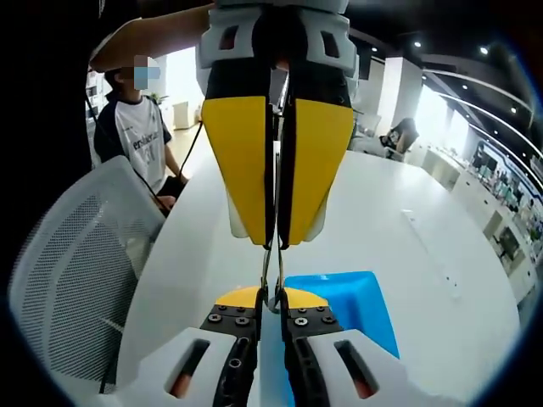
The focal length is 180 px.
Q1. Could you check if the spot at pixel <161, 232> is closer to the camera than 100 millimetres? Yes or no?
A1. no

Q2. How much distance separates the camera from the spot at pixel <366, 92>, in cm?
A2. 283.1 centimetres

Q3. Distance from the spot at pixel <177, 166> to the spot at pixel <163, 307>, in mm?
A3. 810 millimetres

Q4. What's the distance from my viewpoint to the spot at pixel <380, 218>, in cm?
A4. 37.8 centimetres

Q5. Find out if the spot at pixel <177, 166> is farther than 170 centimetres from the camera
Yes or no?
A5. no

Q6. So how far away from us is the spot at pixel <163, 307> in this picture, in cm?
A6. 17.7 centimetres

